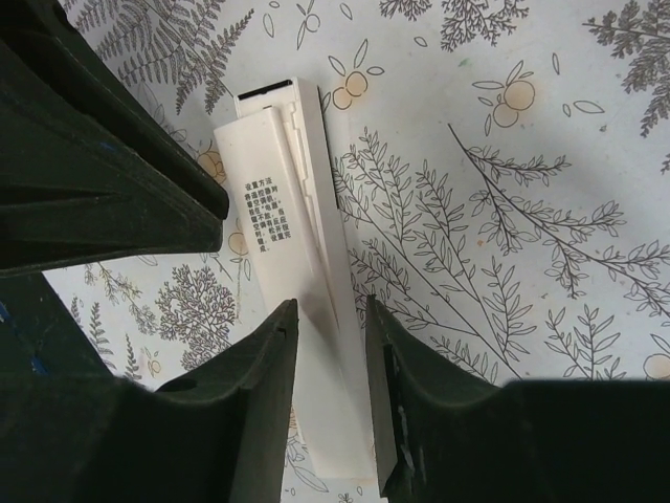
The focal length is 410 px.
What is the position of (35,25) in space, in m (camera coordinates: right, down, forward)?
(-0.085, -0.065, 0.115)

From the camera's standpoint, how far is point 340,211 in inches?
6.95

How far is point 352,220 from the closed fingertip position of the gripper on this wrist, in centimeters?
4.4

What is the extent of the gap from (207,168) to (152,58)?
62 mm

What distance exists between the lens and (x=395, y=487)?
79 millimetres

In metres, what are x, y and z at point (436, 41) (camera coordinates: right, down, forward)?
(0.037, -0.078, 0.149)

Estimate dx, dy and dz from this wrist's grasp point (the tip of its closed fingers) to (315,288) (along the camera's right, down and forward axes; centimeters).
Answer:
(-0.6, -0.7, 0.8)

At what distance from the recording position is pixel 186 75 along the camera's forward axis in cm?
19.5

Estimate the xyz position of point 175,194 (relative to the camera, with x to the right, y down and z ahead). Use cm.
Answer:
(-5.3, -2.0, 13.5)

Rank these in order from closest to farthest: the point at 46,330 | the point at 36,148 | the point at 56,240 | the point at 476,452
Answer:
the point at 476,452 → the point at 36,148 → the point at 56,240 → the point at 46,330

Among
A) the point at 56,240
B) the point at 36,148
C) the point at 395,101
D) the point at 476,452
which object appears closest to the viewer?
the point at 476,452

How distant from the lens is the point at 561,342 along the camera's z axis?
0.15 m

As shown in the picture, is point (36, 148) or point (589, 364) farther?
point (589, 364)

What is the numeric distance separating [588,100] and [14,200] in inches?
7.15

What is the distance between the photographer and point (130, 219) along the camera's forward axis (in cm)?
13.6

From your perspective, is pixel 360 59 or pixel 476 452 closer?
pixel 476 452

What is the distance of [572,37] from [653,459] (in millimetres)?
144

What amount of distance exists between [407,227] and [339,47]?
0.08m

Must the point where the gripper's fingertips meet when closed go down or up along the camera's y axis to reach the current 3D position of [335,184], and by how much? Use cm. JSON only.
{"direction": "up", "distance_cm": 4.9}

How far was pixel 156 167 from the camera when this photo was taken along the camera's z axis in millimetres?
143

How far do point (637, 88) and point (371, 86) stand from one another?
3.48 inches

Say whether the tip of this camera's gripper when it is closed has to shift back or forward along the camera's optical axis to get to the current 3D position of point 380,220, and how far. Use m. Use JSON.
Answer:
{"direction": "forward", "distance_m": 0.021}

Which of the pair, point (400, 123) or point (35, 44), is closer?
point (35, 44)

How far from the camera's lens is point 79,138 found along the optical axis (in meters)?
0.11

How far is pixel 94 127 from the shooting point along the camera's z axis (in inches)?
4.61

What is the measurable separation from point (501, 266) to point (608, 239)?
0.117ft

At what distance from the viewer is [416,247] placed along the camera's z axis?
0.17 meters
